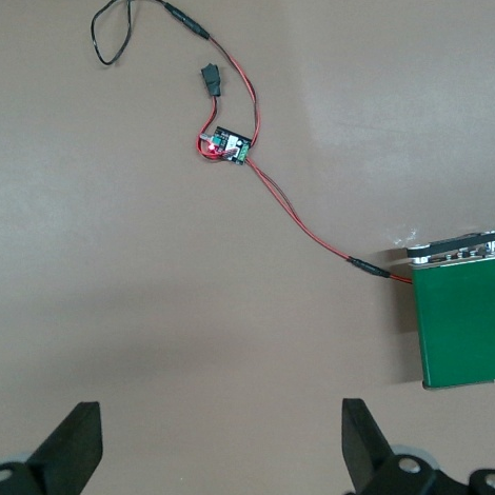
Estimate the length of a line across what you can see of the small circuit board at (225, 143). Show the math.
Actual size ≈ 5.0 cm
Edges: (210, 137), (246, 152)
Size in pixels = sqrt((246 - 210)^2 + (152 - 137)^2) = 39 px
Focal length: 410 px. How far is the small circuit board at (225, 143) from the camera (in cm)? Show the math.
Distance = focal length * actual size / size in pixels = 410 * 5.0 / 39 = 52.6 cm
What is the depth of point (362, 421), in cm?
12.9
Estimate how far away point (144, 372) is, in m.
0.58
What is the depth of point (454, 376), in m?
0.49
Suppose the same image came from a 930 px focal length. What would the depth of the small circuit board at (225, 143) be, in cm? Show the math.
Distance = focal length * actual size / size in pixels = 930 * 5.0 / 39 = 119.2 cm
